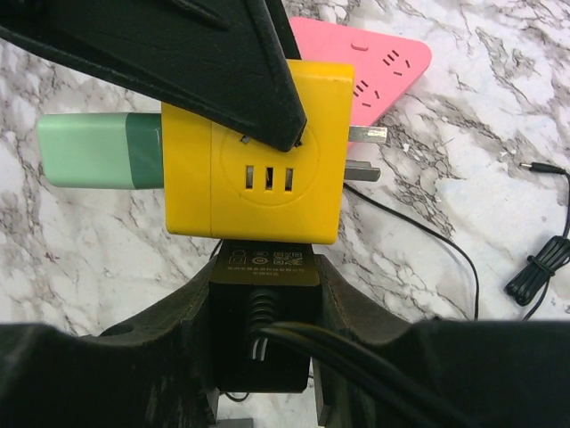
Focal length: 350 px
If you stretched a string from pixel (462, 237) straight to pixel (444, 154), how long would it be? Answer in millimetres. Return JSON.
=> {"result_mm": 77}
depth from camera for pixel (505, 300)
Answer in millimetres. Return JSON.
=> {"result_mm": 279}
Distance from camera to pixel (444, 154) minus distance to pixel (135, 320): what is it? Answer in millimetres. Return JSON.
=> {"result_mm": 233}
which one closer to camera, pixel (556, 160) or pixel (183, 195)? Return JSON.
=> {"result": "pixel (183, 195)"}
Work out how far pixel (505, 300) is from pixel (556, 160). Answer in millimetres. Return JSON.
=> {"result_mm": 137}
